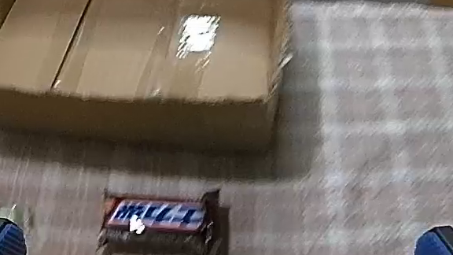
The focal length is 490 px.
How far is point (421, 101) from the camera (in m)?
0.337
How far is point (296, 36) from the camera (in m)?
0.384
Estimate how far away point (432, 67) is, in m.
0.356
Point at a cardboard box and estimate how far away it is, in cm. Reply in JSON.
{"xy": [135, 34], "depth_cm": 38.9}
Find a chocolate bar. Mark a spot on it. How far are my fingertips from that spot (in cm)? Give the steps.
Where the fingertips would meet: at (218, 223), depth ≈ 12.9 cm
Chocolate bar: at (135, 223), depth ≈ 27.5 cm
Forward = object depth - fingertip depth = 27.5 - 12.9 = 14.6 cm
Right of the fingertips ≈ -4.7 cm
Down from the fingertips ≈ 4.1 cm
Distance = sqrt(forward^2 + right^2 + down^2) = sqrt(14.6^2 + (-4.7)^2 + 4.1^2) = 15.9 cm
